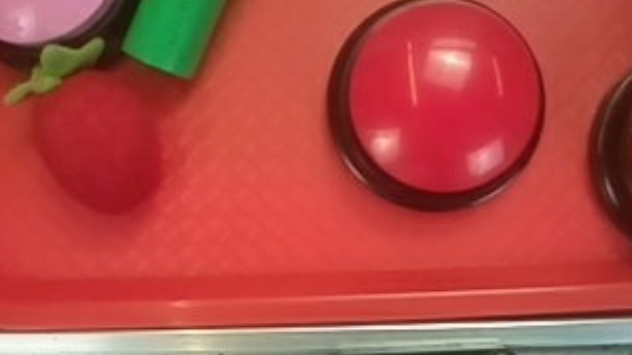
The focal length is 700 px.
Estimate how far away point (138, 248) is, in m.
0.282
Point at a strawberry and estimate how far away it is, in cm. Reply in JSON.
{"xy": [98, 142], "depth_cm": 24.4}
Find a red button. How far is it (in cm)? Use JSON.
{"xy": [440, 98], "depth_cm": 25.4}
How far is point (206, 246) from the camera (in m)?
0.283
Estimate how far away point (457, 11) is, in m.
0.258
